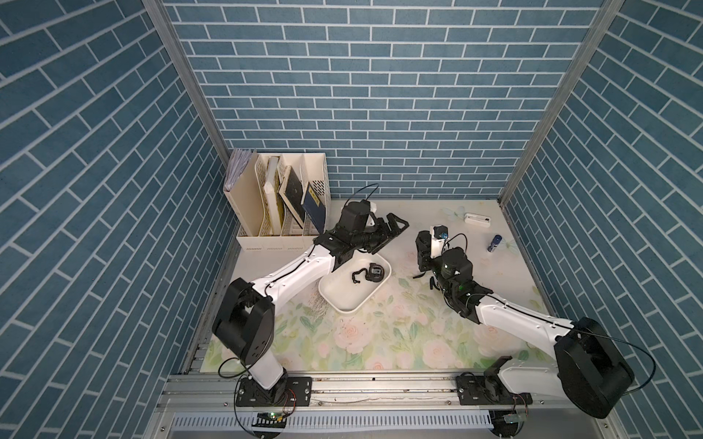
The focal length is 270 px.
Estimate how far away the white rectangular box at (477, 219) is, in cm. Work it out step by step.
Endpoints: (464, 216), (490, 222)
Physical span ≈ 11.5 cm
Span in pixels = √((490 − 464)² + (222 − 216)²) = 27 px
Distance from the camera = focal length × physical span / span in pixels = 270 × 11.5 / 27 = 115.0 cm
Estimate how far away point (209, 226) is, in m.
0.985
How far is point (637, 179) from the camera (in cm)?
65.9
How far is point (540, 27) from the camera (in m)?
0.758
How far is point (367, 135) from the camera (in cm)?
102.6
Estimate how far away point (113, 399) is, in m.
0.602
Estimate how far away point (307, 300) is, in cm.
93.1
